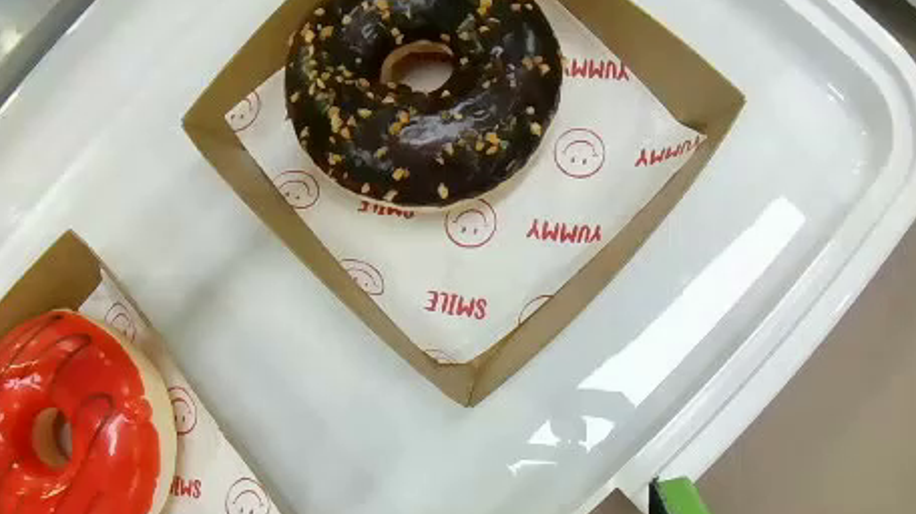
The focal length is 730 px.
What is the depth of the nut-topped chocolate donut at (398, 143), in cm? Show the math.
Real span ≈ 9.2 cm
Edges: (286, 79), (559, 79)
Apparent span = 559 − 286 = 273 px
Depth = focal length × real span ÷ apparent span = 730 × 9.2 ÷ 273 = 24.6 cm
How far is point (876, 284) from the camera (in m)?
0.235
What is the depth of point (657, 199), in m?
0.234
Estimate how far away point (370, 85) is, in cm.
23.6
